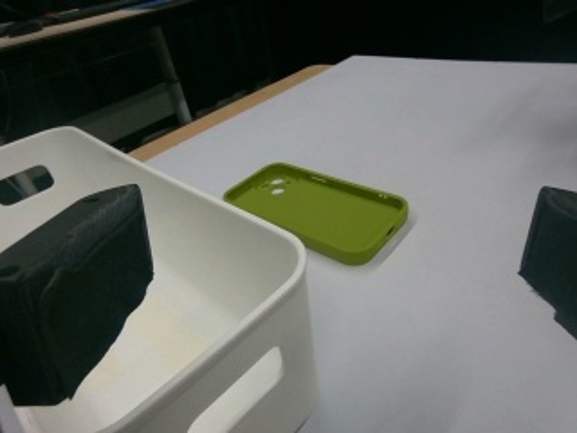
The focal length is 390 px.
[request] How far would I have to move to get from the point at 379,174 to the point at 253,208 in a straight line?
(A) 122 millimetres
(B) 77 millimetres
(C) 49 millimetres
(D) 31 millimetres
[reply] (A) 122 millimetres
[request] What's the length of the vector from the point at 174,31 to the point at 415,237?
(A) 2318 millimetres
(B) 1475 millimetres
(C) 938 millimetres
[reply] (A) 2318 millimetres
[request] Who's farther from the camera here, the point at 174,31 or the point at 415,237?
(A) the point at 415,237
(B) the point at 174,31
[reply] (B) the point at 174,31
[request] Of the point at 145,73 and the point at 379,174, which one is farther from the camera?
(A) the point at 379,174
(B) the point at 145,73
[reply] (B) the point at 145,73
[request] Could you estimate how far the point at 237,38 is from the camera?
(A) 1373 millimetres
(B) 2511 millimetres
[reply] (B) 2511 millimetres
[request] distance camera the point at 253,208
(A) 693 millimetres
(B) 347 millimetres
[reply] (B) 347 millimetres
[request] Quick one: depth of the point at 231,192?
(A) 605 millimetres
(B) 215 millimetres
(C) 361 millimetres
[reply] (C) 361 millimetres
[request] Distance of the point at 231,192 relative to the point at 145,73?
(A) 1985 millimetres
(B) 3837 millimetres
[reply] (A) 1985 millimetres
